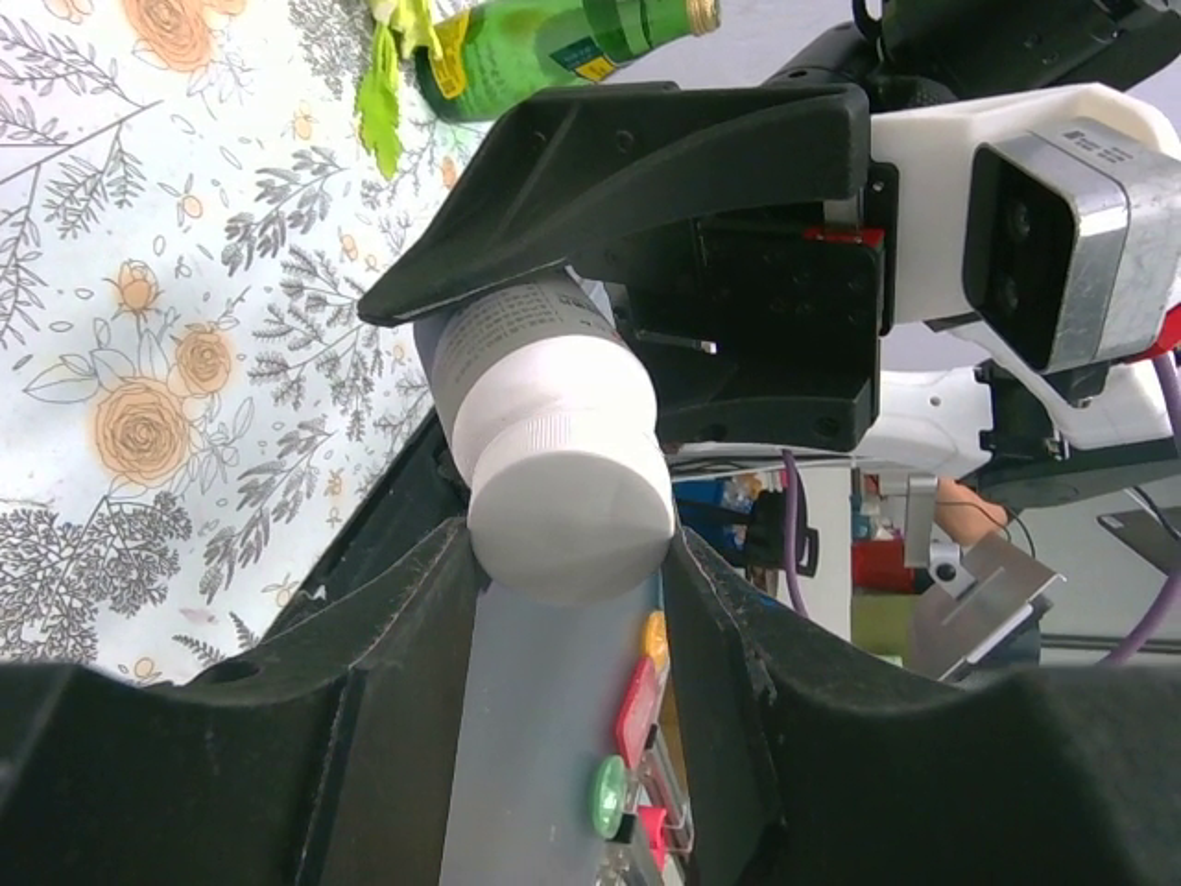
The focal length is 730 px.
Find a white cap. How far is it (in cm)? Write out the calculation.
Position in the image: (572, 517)
Edge pixels: (469, 506), (672, 506)
Apparent size = 672 - 469 = 203 px
True size ~ 3.7 cm
Depth = focal length * true size / apparent size = 730 * 3.7 / 203 = 13.3 cm
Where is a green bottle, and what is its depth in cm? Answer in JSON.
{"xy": [510, 50], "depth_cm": 43.5}
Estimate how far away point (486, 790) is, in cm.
51.2
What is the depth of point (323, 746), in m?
0.06
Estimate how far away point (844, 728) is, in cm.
4.9
